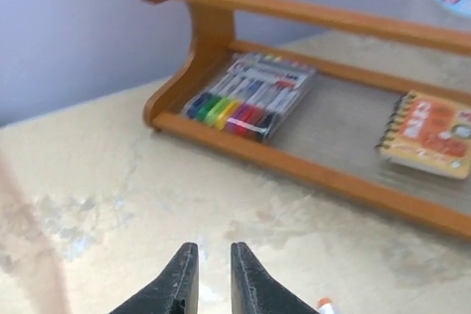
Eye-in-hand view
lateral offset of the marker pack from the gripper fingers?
1.4 inches to the right

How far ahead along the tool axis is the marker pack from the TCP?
about 12.3 inches

